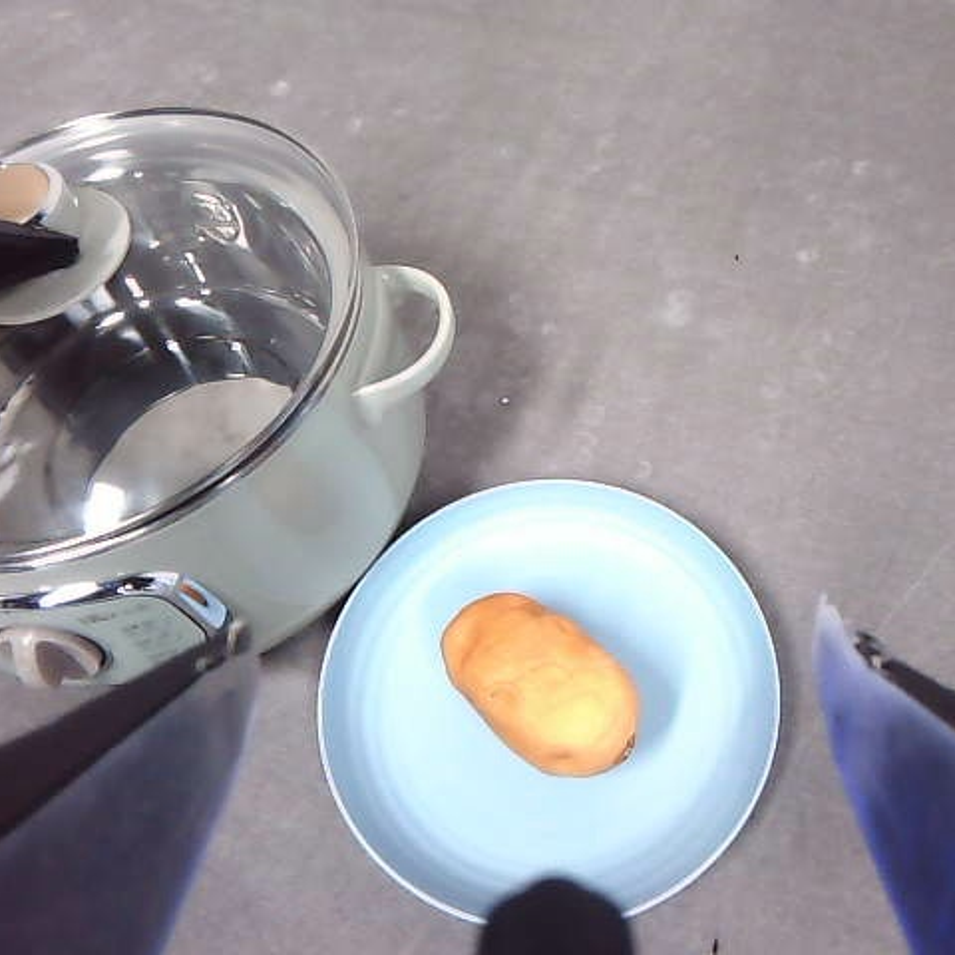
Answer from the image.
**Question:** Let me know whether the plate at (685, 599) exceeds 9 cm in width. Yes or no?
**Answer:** Yes

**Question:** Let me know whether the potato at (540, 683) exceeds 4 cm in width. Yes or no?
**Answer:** Yes

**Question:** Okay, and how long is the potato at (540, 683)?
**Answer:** Around 9.1 cm

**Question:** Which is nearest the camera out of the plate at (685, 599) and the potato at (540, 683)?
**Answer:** The potato

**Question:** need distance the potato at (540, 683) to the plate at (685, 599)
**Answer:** Around 9.7 cm

